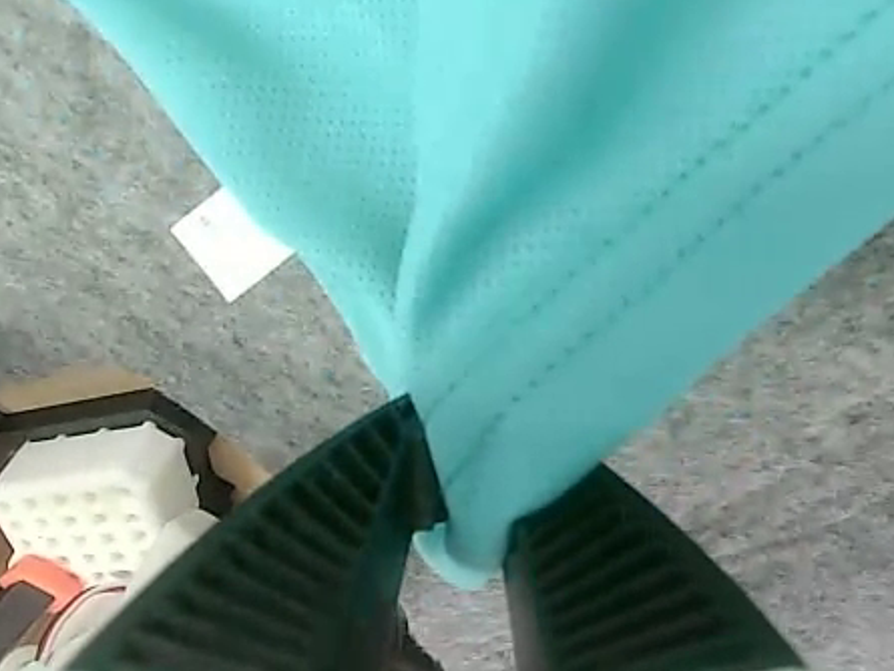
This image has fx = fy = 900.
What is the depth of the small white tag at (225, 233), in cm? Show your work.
True size ≈ 1.8 cm
Endpoints: (201, 203), (261, 278)
Apparent size = √((261 - 201)² + (278 - 203)²) = 96 px
Distance from the camera = focal length · true size / apparent size = 900 · 1.8 / 96 = 16.9 cm
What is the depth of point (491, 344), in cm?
12.0
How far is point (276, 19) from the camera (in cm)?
12.3
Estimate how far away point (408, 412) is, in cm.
12.5
